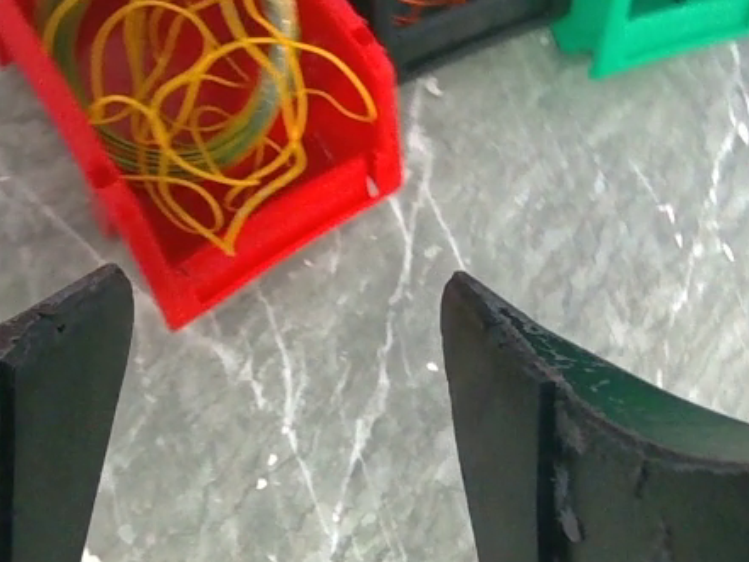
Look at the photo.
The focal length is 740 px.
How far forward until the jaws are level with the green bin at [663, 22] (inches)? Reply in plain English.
Ignoring sideways offset, the green bin at [663, 22] is ahead of the fingertips along the gripper's pointing direction by 9 inches.
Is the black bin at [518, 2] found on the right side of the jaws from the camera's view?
yes
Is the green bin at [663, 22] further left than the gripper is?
no
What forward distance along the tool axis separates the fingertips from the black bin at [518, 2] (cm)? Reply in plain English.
Along the gripper's pointing direction, the black bin at [518, 2] lies ahead of the fingertips by 22 centimeters.
